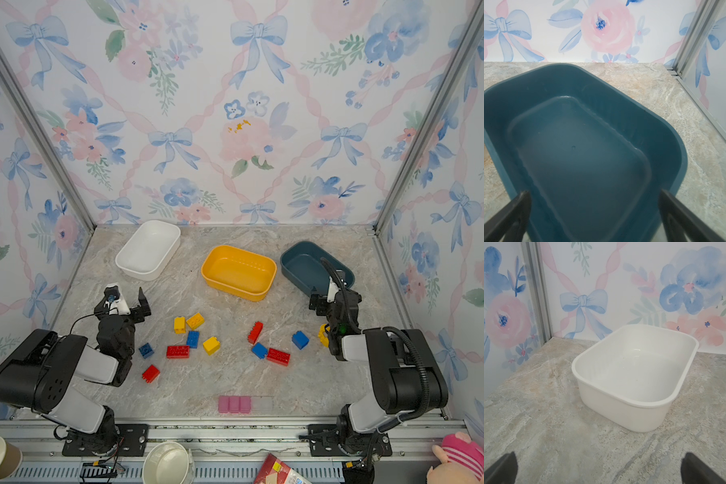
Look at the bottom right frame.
Query: depth of the white tub at pixel (633, 376) relative to point (533, 451), how much more
Answer in a sentence.
Result: The range offset of the white tub at pixel (633, 376) beyond point (533, 451) is 136 millimeters.
Query: What depth would a depth sensor at the camera report for point (519, 443)? Answer in a sentence.
Result: From the viewpoint of this photo, point (519, 443) is 233 millimeters away.
Query: Distance from camera: which is greater, point (654, 318) or point (488, 428)? Answer in a sentence.
Result: Comparing how far point (654, 318) and point (488, 428) are from the camera, the farther is point (654, 318).
Query: What's the distance to point (510, 341) from the camera position? Answer in a sentence.
Result: The depth of point (510, 341) is 423 millimeters.
Query: Need to know if point (556, 322) is further from the camera than point (655, 409). Reply YES or NO.
Result: YES
Query: Give an estimate of the distance between the white tub at pixel (633, 376) and point (556, 322). Answer in a sentence.
Result: Taking depth into account, the white tub at pixel (633, 376) and point (556, 322) are 315 millimeters apart.
